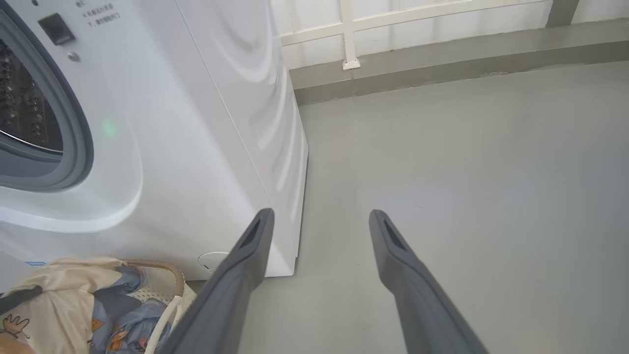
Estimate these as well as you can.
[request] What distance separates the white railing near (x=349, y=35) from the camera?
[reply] 88.7 centimetres
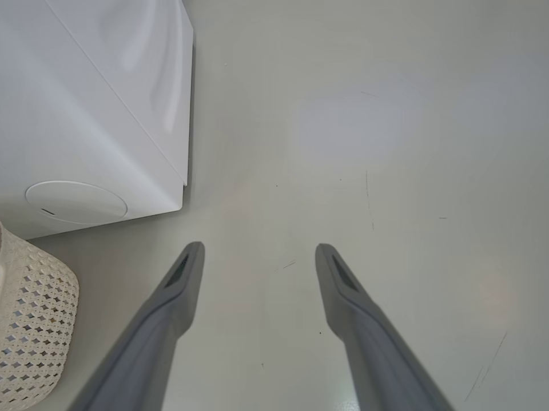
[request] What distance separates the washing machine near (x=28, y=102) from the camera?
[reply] 18.3 centimetres
